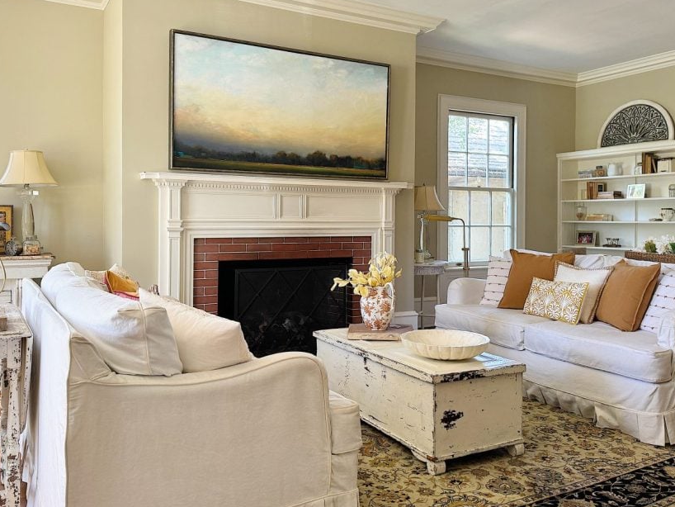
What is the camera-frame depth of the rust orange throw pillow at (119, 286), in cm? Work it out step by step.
Opposite edges: (104, 279), (138, 292)
Real span across the view ~ 18.0 cm
Span in the image = sqrt((138 - 104)**2 + (292 - 279)**2) = 36 px
Focal length ~ 600 px
Distance from the camera = focal length * real span / span in the image = 600 * 18.0 / 36 = 300.0 cm
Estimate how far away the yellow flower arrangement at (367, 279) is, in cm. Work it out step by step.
Opposite edges: (332, 290), (395, 257)
Real span across the view ~ 39.8 cm
Span in the image = sqrt((395 - 332)**2 + (290 - 257)**2) = 71 px
Distance from the camera = focal length * real span / span in the image = 600 * 39.8 / 71 = 336.3 cm
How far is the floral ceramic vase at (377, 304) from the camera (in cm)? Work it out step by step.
Opposite edges: (377, 286), (377, 331)
Real span across the view ~ 24.6 cm
Span in the image = 331 - 286 = 45 px
Distance from the camera = focal length * real span / span in the image = 600 * 24.6 / 45 = 328.0 cm
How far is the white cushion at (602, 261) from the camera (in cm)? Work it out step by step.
Opposite edges: (575, 259), (623, 259)
Real span across the view ~ 32.6 cm
Span in the image = 623 - 575 = 48 px
Distance from the camera = focal length * real span / span in the image = 600 * 32.6 / 48 = 407.5 cm
